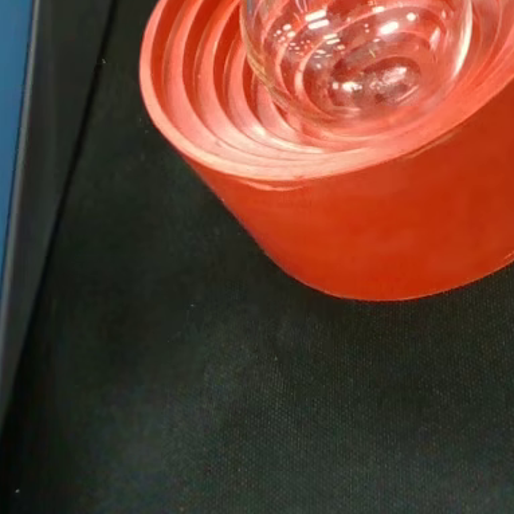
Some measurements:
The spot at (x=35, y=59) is thirty-six millimetres above the table.
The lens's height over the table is one hundred fifty-five millimetres.
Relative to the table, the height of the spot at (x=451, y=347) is zero millimetres.
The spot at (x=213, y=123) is thirty-nine millimetres above the table.
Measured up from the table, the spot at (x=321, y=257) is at eighteen millimetres.
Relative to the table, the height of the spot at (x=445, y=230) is twenty-one millimetres.
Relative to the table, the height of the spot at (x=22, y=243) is twenty-two millimetres.
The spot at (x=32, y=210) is twenty millimetres above the table.
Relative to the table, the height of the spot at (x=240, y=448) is zero millimetres.
